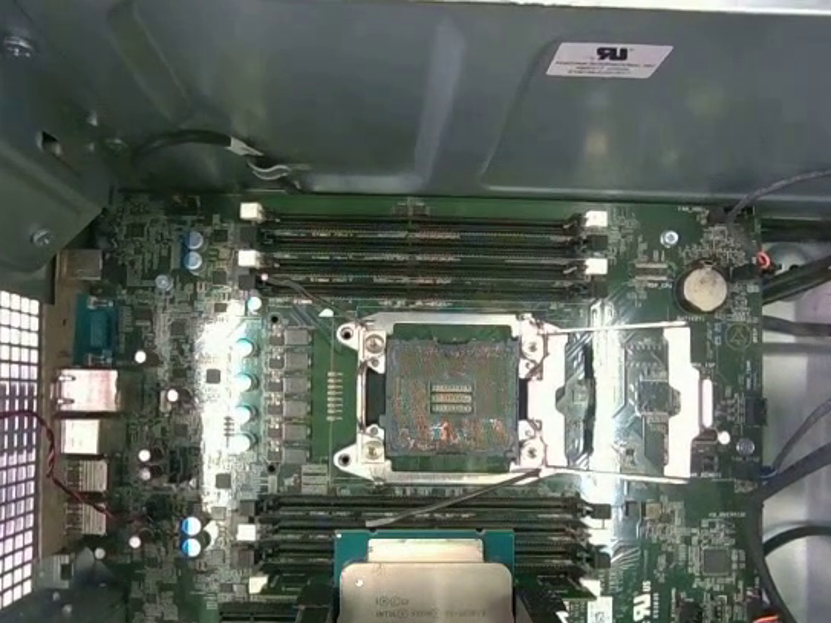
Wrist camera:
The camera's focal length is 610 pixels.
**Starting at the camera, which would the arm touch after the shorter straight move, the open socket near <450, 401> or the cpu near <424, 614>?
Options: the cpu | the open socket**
the cpu

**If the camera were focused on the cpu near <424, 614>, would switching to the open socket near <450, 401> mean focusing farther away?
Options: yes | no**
yes

